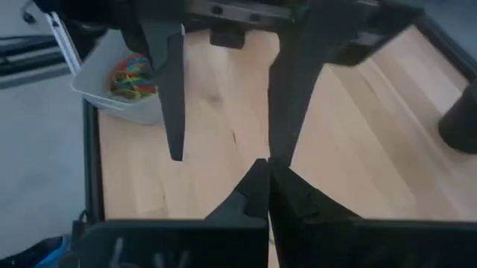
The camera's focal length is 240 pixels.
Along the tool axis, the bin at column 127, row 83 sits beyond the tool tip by 349 millimetres.
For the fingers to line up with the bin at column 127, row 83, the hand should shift 214 millimetres to the left.
